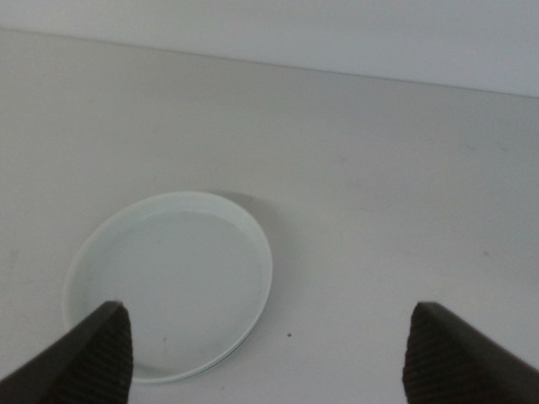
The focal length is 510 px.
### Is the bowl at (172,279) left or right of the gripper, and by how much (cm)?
Left: 7.3 cm.

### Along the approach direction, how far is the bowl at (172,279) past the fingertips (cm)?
32.3 cm.

